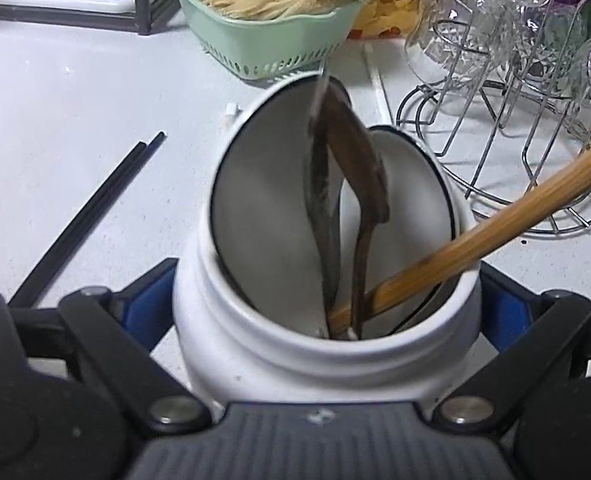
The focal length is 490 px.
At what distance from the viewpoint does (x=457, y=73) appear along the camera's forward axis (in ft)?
1.055

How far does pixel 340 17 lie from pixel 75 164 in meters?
0.207

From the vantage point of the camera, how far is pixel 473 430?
58mm

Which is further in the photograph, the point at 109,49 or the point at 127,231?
the point at 109,49

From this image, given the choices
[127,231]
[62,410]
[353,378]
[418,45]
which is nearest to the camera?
[62,410]

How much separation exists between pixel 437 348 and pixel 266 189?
0.044m

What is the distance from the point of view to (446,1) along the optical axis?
281mm

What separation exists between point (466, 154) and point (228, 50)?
180 millimetres

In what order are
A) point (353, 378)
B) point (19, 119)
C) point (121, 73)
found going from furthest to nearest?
point (121, 73), point (19, 119), point (353, 378)

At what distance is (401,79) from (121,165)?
0.738 feet

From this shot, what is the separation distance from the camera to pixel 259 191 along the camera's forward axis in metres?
0.095

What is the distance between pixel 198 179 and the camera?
0.943 feet

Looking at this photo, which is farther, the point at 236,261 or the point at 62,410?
the point at 236,261

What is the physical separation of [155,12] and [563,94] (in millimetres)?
349

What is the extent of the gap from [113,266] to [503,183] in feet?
0.786

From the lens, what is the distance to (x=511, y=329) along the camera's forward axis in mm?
98

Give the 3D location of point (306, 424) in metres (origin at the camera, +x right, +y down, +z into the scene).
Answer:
(0.001, 0.023, 0.058)

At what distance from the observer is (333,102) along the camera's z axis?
0.090 metres

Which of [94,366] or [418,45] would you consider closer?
[94,366]

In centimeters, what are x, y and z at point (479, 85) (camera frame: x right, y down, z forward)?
(13.2, -10.8, 32.4)

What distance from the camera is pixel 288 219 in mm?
97

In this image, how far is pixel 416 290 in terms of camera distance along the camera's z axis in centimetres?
9.6

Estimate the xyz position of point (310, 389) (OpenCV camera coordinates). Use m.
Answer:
(0.002, 0.027, 0.088)
